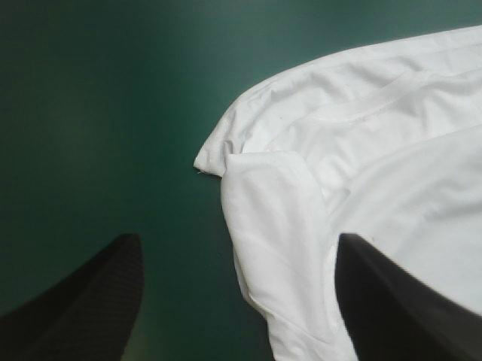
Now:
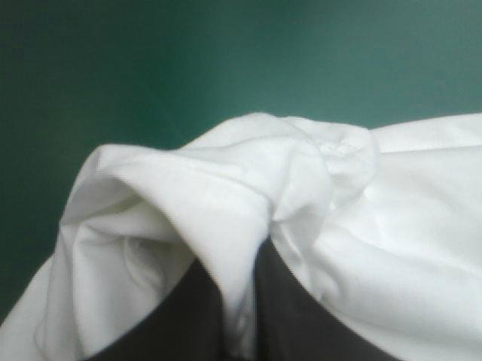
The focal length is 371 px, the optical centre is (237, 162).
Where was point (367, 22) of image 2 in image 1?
[312, 55]
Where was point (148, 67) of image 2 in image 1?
[216, 91]
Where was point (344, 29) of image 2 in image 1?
[302, 60]
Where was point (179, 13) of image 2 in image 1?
[224, 62]
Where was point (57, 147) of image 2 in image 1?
[187, 132]
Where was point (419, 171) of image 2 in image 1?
[336, 121]
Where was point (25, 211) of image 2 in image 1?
[182, 159]
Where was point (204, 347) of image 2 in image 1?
on the gripper
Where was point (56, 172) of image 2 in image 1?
[189, 142]
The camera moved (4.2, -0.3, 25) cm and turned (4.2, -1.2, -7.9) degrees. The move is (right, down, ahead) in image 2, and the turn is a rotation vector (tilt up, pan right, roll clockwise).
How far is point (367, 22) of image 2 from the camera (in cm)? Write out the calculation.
In image 1: (312, 55)
Lens distortion: small
Corrected for the turn = (312, 55) rotated by (-4.2, 1.2, 7.9) degrees = (331, 95)
Parallax in y = 95 − 22 = 73 px
Pixels from centre = 95 − 162 = -67 px
Depth = (focal length × move down − pixels from centre × move ahead) / parallax = (371 × (-0.3) − (-67) × 25) / 73 = (-111.3 − (-1675)) / 73 = 1563.7 / 73 = 21.4 cm
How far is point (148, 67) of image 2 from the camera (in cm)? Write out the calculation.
In image 1: (216, 91)
Lens distortion: small
Corrected for the turn = (216, 91) rotated by (-4.2, 1.2, 7.9) degrees = (232, 117)
Parallax in x = 232 − 148 = 84 px
Pixels from centre = 232 − 237 = -5 px
Depth = (focal length × move right − pixels from centre × move ahead) / parallax = (371 × 4.2 − (-5) × 25) / 84 = (1558.2 − (-125)) / 84 = 1683.2 / 84 = 20.0 cm
